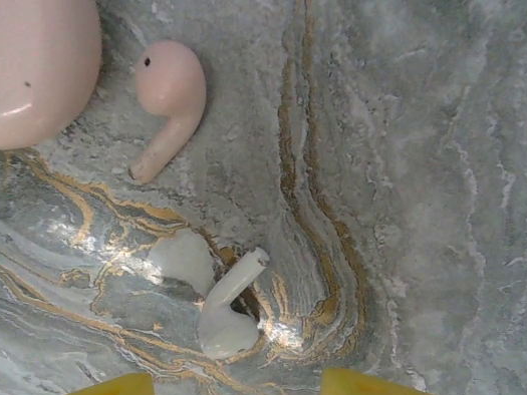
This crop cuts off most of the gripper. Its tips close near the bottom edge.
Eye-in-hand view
How far are the tips of the gripper jaws from the pink earbud at [167, 100]? Use a full sentence.

Distance from the claw tips to the pink earbud at [167, 100] is estimated at 0.068 m.

How far to the left or right of where the gripper is pointing is the loose earbud at [228, 316]? Use a full sentence.

Relative to the jaws, the side-to-side position of the loose earbud at [228, 316] is 0.002 m to the left.

Along the gripper's pointing direction, how far is the fingertip plane from the loose earbud at [228, 316]? Use a full sentence.

Along the tool axis, the loose earbud at [228, 316] sits beyond the tool tip by 0.021 m.

In the gripper frame, how far must I translate up or down so I'm aligned with the loose earbud at [228, 316]? Use a full sentence.

Viewed through the wrist-mounted camera, the loose earbud at [228, 316] is displaced vertically from the gripper's boresight by 0.006 m up.

